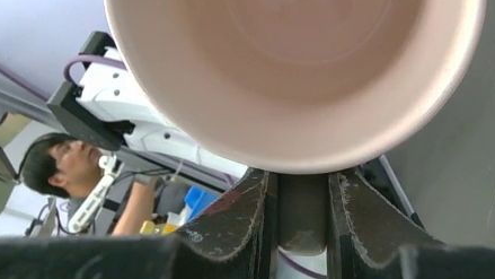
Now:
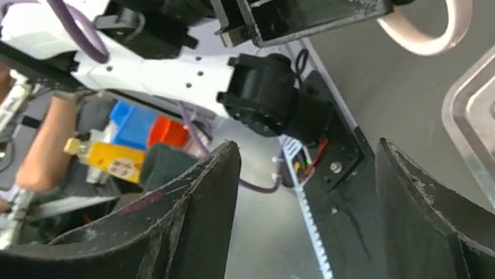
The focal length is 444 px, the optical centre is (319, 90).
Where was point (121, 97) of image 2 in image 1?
[193, 182]
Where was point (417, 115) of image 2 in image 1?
[474, 202]
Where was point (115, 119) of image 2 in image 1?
[189, 202]
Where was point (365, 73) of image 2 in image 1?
[422, 158]
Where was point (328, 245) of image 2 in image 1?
out of view
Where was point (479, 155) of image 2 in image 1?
out of view
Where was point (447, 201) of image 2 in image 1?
on the gripper
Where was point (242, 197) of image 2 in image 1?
out of view
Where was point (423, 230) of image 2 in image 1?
on the gripper
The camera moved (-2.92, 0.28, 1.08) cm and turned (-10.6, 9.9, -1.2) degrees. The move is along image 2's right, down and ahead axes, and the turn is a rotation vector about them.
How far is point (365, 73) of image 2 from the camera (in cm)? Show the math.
Match in image 1: (422, 158)
Lens distortion: small
Without the rotation = (422, 158) rotated by (10.6, -9.9, 1.2) degrees = (342, 76)
Parallax in x = 342 - 365 = -23 px
Pixels from centre = 342 - 319 = 23 px
Depth = (focal length * move right - pixels from centre * move ahead) / parallax = (444 * (-2.92) - 23 * 1.08) / (-23) = (-1296.48 - 24.84) / (-23) = -1321.32 / (-23) = 57.4 cm
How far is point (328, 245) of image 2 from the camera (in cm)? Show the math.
Match in image 1: out of view, so can't triangulate
Estimated depth ~ 51.0 cm
